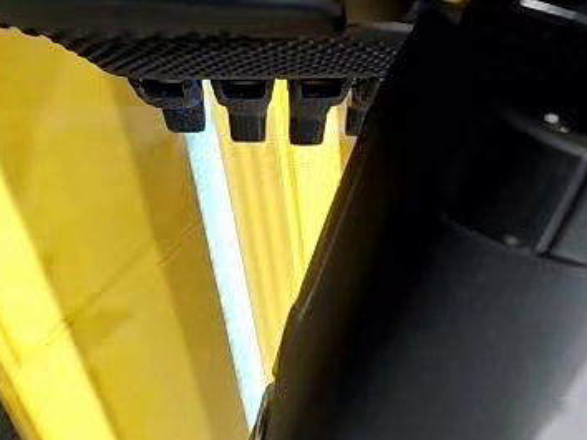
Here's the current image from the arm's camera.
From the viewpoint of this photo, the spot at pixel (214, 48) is 9 cm away.
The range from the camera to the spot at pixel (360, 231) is 7 cm.
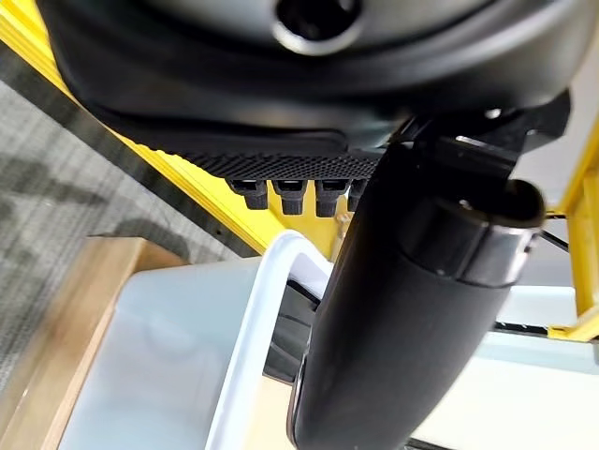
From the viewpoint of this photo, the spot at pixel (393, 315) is 7 cm away.
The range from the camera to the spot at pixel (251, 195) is 16 cm.
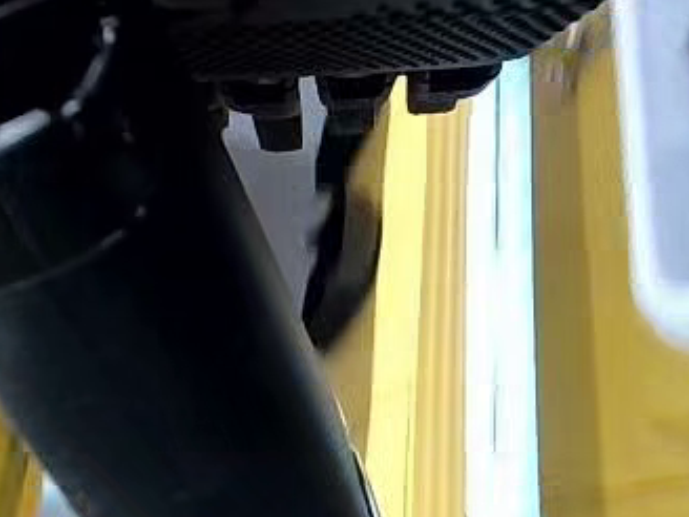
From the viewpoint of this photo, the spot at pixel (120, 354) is 6 cm away.
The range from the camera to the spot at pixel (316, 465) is 7 cm.
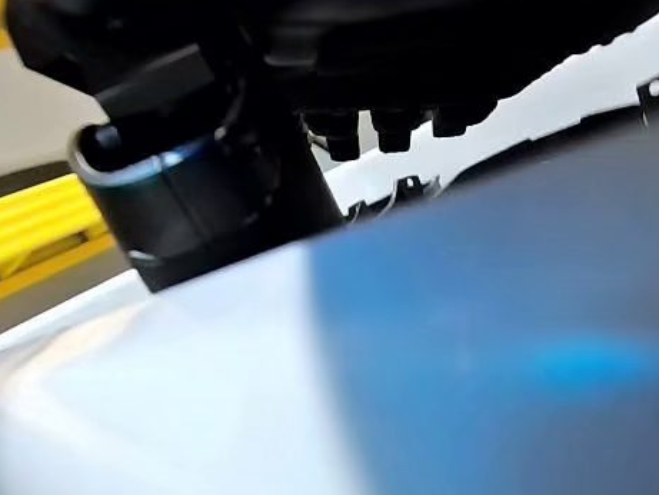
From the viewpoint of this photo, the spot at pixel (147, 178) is 6 cm away.
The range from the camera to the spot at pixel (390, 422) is 6 cm.
